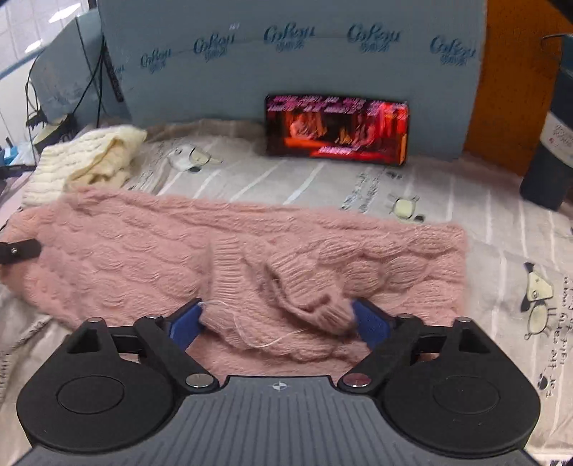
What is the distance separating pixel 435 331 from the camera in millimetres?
78

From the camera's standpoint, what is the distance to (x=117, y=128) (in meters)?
0.280

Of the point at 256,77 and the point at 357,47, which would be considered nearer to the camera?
the point at 357,47

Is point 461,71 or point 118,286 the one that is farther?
point 461,71

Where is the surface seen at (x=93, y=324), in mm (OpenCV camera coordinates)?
(-65, 30, 75)

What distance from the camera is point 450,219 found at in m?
0.209

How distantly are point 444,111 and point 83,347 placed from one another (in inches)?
13.86

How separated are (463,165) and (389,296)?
9.93 inches

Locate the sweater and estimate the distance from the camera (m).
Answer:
[150,251], 0.162 m

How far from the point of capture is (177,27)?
227 millimetres

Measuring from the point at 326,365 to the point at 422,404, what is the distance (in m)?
0.080

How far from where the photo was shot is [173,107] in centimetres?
31.7

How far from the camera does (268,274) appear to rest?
13.3 cm

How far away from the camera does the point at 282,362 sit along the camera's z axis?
121 millimetres

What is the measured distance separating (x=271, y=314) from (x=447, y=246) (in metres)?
0.101

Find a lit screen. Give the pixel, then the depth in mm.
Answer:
(337, 129), 270 mm

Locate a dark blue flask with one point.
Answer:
[552, 143]

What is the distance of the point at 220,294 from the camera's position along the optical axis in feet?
0.430

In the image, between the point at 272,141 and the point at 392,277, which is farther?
the point at 272,141

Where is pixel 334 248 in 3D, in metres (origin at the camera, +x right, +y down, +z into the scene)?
(0.029, 0.005, 0.131)
